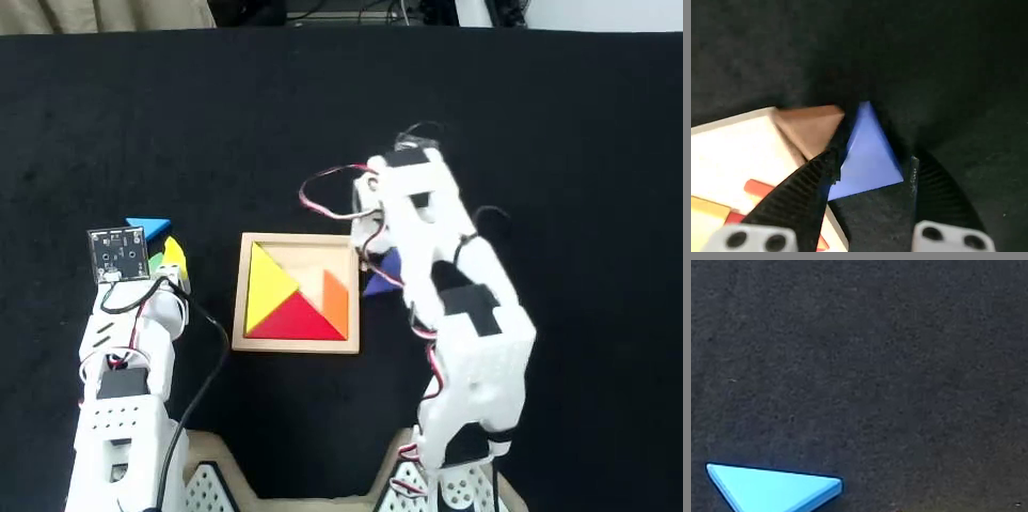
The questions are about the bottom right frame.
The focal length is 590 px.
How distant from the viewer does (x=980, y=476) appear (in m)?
0.183

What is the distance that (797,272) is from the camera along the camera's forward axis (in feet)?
0.819

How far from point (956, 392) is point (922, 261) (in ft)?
0.236

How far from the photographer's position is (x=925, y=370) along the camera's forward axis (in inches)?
8.36

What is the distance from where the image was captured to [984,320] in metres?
0.230

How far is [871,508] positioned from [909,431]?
32 mm

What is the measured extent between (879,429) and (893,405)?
0.037 ft

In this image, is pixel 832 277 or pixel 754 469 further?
pixel 832 277

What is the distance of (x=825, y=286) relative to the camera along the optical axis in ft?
0.797

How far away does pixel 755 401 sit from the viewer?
202 millimetres

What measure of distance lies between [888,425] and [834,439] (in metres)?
0.019

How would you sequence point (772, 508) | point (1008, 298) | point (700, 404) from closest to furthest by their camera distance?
point (772, 508)
point (700, 404)
point (1008, 298)

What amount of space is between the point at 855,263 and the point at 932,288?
0.114ft

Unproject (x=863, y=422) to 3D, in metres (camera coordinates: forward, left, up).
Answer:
(0.196, -0.002, -0.012)

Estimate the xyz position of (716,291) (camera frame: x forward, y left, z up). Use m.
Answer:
(0.241, 0.057, 0.038)

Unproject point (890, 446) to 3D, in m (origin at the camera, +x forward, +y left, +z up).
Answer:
(0.190, -0.010, -0.019)

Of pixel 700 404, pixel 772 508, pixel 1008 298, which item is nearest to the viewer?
pixel 772 508

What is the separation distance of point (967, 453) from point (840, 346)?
0.207 feet

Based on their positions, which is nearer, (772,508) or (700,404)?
(772,508)

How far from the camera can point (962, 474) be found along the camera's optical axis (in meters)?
0.183

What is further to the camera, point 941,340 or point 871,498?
point 941,340

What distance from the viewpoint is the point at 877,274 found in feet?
0.814

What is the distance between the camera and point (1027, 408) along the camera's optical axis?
202 mm
